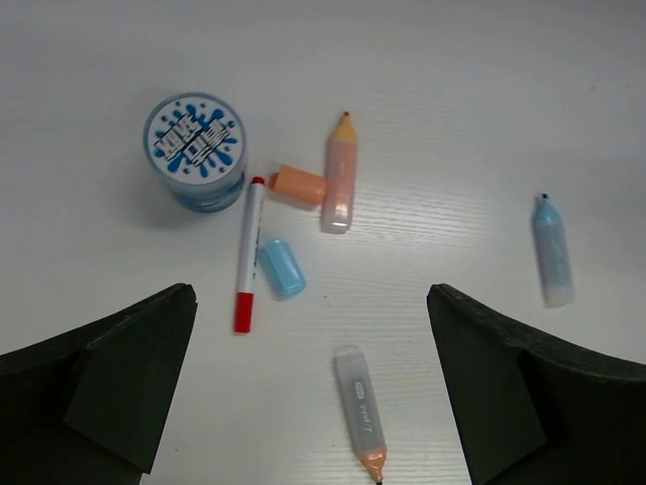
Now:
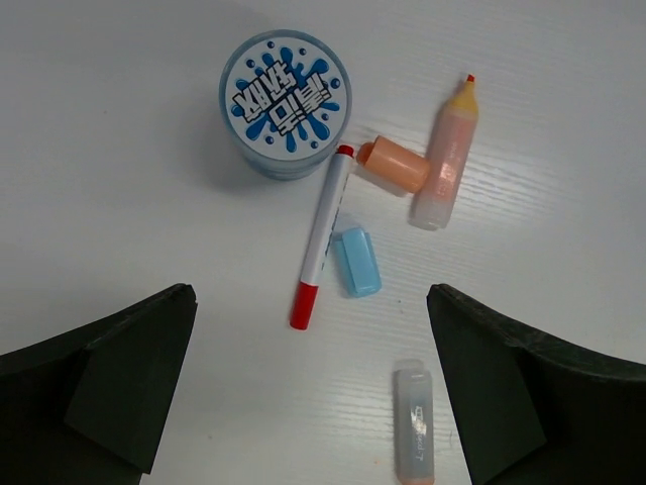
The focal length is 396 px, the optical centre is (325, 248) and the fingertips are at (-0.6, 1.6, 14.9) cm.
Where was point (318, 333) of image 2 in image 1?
[260, 335]
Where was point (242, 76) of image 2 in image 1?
[159, 128]
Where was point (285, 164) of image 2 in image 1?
[202, 187]
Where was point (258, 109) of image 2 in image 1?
[175, 150]
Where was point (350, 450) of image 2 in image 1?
[308, 436]
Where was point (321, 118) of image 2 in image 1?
[224, 150]
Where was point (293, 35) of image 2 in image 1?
[194, 95]
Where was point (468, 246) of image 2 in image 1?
[373, 242]
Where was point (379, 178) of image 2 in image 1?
[288, 198]
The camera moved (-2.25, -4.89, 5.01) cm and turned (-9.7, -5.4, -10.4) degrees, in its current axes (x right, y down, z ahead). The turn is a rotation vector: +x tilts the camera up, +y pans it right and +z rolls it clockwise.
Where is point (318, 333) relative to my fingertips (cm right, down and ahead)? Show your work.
Same point in image 1: (260, 335)
Lens distortion: small
Without the rotation = (260, 335) rotated by (9.7, 5.4, 10.4) degrees = (290, 257)
Parallax in y = 257 - 333 = -76 px
Pixels from centre = 257 - 248 = 9 px
Depth = (focal length × move down - pixels from centre × move ahead) / parallax = (396 × (-4.89) - 9 × 5.01) / (-76) = (-1936.44 - 45.09) / (-76) = -1981.53 / (-76) = 26.1 cm
Right of the camera = (x - centre x) × depth / focal length = (318 - 325) × 26.1 / 396 = -0.5 cm
Down from the camera = (y - centre y) × depth / focal length = (333 - 248) × 26.1 / 396 = 5.6 cm
Offset = (right, down, depth) - fingertips = (-0.5, 5.6, 26.1) - (-0.6, 1.6, 14.9) = (0.1, 4.0, 11.2) cm
Between the fingers? no
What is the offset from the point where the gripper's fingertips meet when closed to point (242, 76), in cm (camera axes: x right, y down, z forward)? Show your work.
Same point in image 1: (159, 128)
Lens distortion: small
Without the rotation = (159, 128) rotated by (9.7, 5.4, 10.4) degrees = (222, 29)
Parallax in y = 29 - 76 = -47 px
Pixels from centre = 29 - 248 = -219 px
Depth = (focal length × move down - pixels from centre × move ahead) / parallax = (396 × (-4.89) - (-219) × 5.01) / (-47) = (-1936.44 - (-1097.19)) / (-47) = -839.25 / (-47) = 17.9 cm
Right of the camera = (x - centre x) × depth / focal length = (242 - 325) × 17.9 / 396 = -3.8 cm
Down from the camera = (y - centre y) × depth / focal length = (76 - 248) × 17.9 / 396 = -7.8 cm
Offset = (right, down, depth) - fingertips = (-3.8, -7.8, 17.9) - (-0.6, 1.6, 14.9) = (-3.2, -9.4, 3.0) cm
Between the fingers? no
